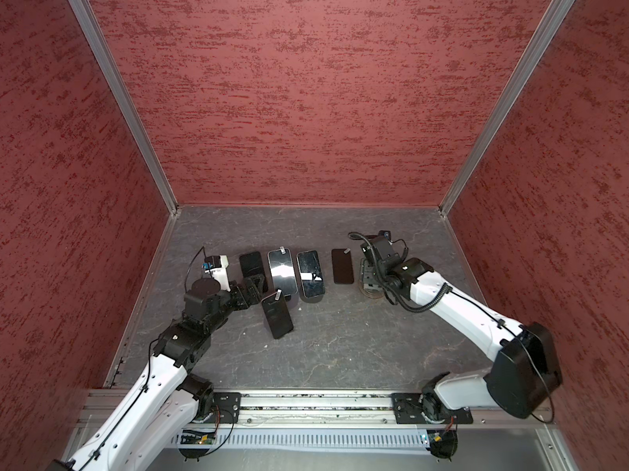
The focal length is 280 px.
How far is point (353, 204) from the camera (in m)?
1.27
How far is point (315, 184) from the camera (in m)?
1.17
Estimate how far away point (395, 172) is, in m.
1.12
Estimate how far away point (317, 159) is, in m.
1.07
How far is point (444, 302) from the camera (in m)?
0.52
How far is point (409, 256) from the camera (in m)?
1.08
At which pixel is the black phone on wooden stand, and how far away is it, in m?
(251, 265), 0.916 m
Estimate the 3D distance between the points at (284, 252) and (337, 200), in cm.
45.4
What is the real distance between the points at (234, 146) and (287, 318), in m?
0.63
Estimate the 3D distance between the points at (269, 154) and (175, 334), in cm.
71.5
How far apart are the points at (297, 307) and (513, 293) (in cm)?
67.3
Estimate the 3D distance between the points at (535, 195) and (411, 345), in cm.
56.3
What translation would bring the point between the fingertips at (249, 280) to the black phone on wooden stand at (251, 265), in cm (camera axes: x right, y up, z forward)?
-1.5, 2.3, 14.0
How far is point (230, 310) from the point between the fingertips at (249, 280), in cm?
12.9
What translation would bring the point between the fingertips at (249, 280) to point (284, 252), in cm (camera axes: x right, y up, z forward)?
9.1, 6.8, 13.0
